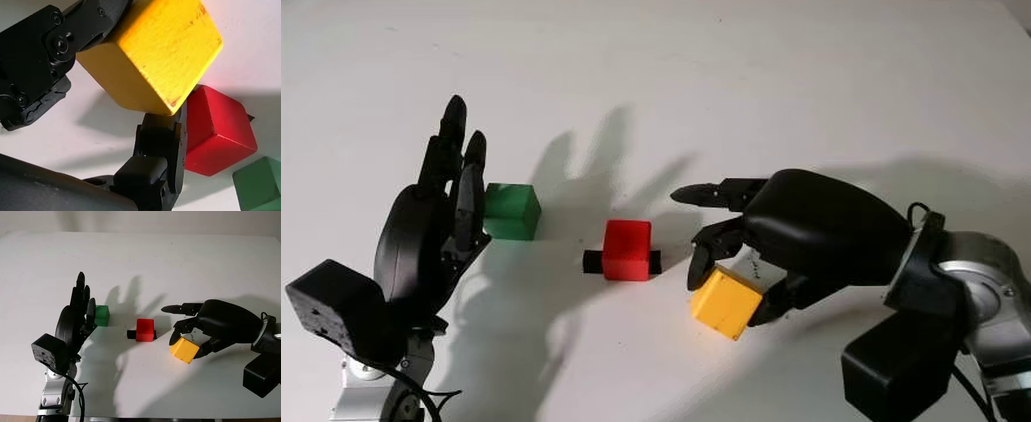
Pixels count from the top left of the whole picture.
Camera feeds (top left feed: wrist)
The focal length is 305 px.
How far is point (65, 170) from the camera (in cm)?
32.6
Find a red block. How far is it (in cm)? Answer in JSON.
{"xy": [216, 133], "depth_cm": 20.0}
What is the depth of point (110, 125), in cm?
26.6
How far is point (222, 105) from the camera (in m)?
0.23
